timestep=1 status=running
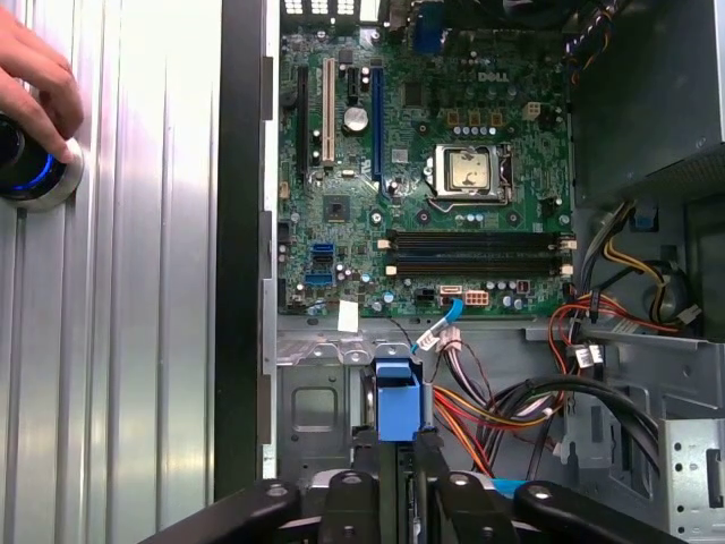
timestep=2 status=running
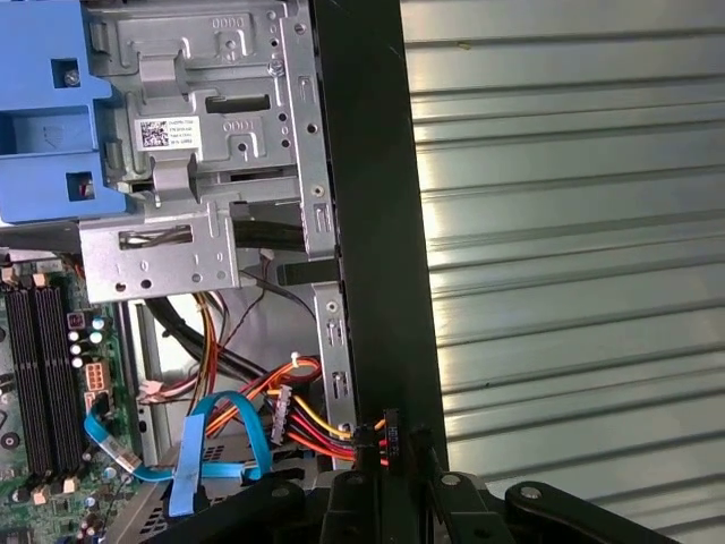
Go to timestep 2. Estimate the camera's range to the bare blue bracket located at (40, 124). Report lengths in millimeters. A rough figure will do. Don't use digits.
One hundred seventy-four millimetres
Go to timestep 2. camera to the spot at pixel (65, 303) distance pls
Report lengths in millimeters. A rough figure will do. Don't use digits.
Three hundred twelve millimetres
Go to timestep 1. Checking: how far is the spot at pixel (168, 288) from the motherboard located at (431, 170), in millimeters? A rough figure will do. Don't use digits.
Two hundred forty-one millimetres
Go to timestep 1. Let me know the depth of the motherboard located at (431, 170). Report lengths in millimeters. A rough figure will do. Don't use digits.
Three hundred seventy millimetres
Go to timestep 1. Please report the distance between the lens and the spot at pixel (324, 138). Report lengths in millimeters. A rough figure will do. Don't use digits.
Three hundred fifty-seven millimetres
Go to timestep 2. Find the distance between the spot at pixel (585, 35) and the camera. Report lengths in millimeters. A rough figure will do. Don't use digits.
Three hundred seventy-nine millimetres
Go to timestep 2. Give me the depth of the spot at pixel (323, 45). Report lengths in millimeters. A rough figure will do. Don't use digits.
One hundred seventy-eight millimetres
